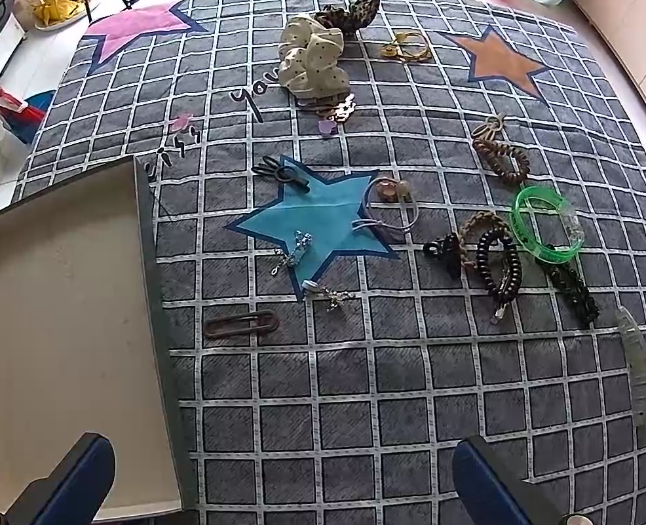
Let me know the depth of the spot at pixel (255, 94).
15.7 in
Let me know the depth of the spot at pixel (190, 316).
12.0 in
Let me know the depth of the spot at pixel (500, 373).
11.6 in
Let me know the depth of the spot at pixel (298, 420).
10.9 in
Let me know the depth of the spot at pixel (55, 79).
48.1 in
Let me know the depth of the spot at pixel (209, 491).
10.0 in
